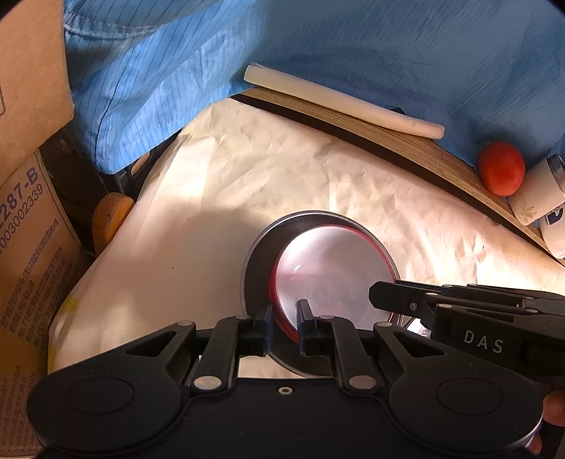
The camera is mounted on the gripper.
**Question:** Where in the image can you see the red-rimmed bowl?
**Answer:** (332, 271)

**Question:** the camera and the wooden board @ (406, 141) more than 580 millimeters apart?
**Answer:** No

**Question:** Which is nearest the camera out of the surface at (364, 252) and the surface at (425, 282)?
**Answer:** surface at (364, 252)

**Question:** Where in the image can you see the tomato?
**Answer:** (500, 169)

